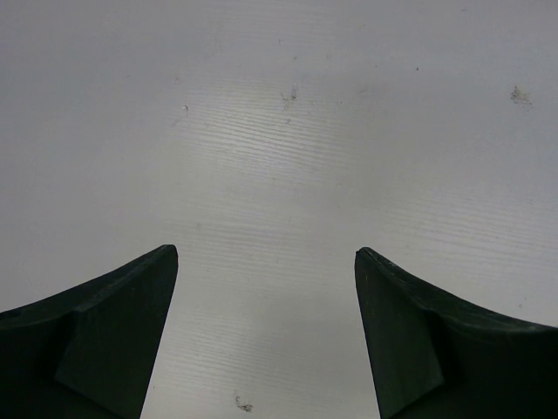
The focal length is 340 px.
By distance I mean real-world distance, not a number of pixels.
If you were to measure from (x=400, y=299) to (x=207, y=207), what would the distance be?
229 millimetres

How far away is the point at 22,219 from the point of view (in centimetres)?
30.9

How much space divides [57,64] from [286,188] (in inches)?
9.48

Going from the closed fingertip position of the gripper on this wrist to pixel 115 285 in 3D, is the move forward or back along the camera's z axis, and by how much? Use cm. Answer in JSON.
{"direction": "back", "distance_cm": 5.1}

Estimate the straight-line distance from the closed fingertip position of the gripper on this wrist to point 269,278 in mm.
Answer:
150

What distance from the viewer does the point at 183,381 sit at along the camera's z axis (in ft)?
0.98

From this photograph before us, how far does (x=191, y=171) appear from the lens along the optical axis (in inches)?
11.83

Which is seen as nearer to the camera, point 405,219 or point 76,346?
point 76,346

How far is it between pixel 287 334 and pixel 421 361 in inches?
8.90

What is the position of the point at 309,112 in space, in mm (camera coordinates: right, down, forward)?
(29, -89, 296)

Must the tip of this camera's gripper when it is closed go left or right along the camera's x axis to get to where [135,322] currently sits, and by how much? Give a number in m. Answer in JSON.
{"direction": "left", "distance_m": 0.039}

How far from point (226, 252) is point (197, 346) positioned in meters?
0.09

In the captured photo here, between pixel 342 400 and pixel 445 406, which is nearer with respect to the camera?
pixel 445 406

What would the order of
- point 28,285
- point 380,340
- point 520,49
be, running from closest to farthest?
point 380,340
point 520,49
point 28,285

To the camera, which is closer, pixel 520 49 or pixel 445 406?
pixel 445 406

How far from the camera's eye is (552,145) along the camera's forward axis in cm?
28.4

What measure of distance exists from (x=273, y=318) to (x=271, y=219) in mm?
85

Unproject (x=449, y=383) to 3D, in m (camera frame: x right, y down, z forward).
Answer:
(0.035, 0.034, 0.067)

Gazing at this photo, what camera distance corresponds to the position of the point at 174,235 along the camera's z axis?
0.30m

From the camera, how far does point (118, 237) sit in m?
0.30

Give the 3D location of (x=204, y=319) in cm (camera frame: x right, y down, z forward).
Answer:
(-6.2, 9.2, 29.8)

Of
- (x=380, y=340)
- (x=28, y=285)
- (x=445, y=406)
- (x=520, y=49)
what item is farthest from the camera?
(x=28, y=285)

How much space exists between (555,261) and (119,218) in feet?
1.24

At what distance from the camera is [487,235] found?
286mm

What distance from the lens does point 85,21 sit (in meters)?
0.31

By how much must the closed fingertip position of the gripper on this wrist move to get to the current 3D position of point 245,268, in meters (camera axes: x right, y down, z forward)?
(-0.020, 0.029, 0.147)

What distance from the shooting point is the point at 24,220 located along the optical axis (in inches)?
12.15
